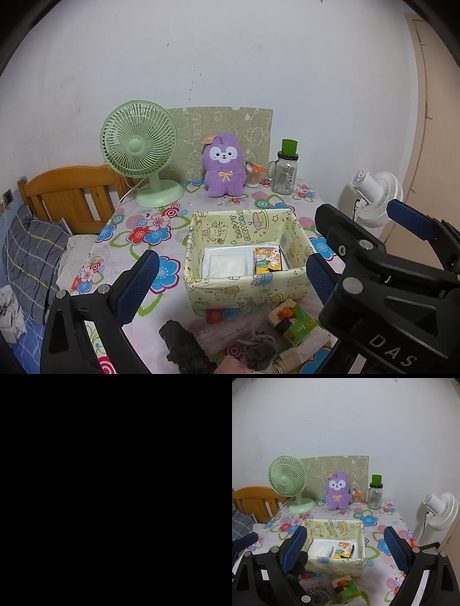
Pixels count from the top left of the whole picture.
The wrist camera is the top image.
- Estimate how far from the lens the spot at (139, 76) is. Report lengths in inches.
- 17.8 inches, roughly.
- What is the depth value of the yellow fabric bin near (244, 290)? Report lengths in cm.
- Around 21.7 centimetres.
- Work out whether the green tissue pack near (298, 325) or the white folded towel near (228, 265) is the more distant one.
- I'd go with the white folded towel.
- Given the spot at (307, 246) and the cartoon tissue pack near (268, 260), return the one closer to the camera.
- The closer one is the spot at (307, 246).
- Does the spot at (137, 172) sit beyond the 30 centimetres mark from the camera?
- Yes
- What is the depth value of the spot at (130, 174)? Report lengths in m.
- I'd estimate 0.436 metres.
